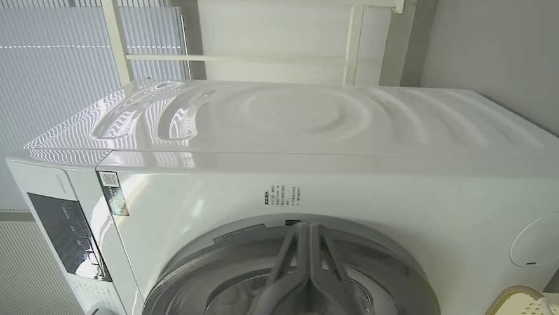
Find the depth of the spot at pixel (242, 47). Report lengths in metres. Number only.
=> 1.162
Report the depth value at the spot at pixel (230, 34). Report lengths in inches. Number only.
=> 44.9
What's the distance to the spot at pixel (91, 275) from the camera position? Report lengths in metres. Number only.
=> 0.449
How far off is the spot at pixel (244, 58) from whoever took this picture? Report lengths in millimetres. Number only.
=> 1165
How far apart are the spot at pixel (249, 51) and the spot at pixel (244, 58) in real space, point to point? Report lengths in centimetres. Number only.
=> 3.5
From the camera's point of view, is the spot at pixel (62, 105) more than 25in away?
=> Yep.
